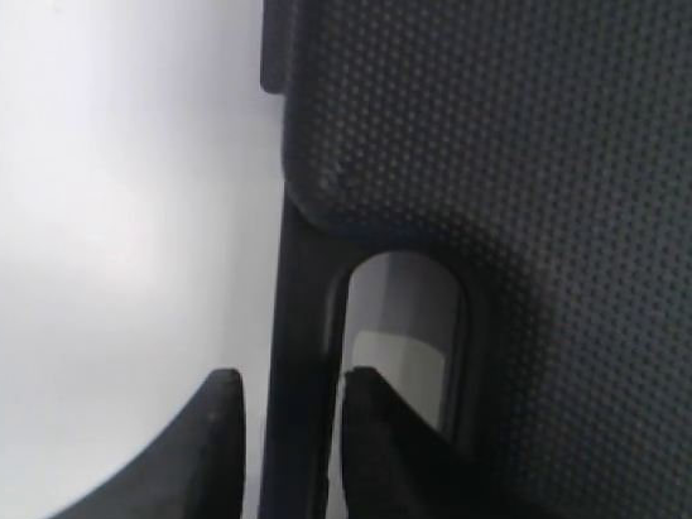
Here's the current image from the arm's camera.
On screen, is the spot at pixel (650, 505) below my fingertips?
Yes.
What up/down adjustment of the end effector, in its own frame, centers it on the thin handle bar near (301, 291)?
Up: 0.026 m.
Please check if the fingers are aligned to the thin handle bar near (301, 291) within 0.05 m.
Yes.
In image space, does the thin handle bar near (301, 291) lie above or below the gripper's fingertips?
Above.
